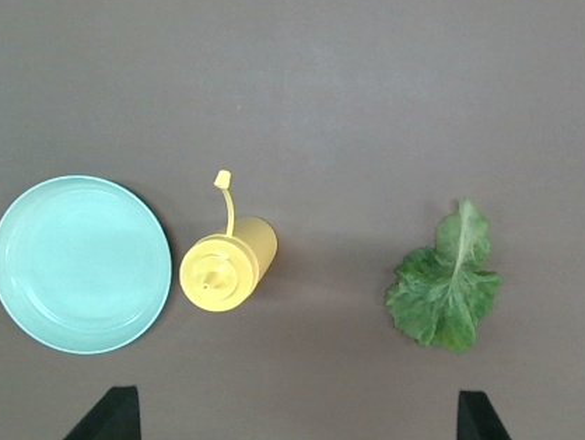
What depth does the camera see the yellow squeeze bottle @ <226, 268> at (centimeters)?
43.8 centimeters

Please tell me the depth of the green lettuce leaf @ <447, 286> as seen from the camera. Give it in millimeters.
595 millimeters

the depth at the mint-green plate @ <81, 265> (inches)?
23.8 inches

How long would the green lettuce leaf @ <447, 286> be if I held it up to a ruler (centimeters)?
15.9 centimeters

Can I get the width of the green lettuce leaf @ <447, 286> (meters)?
0.109 meters

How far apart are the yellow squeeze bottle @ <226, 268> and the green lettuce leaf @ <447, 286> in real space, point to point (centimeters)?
26.5 centimeters

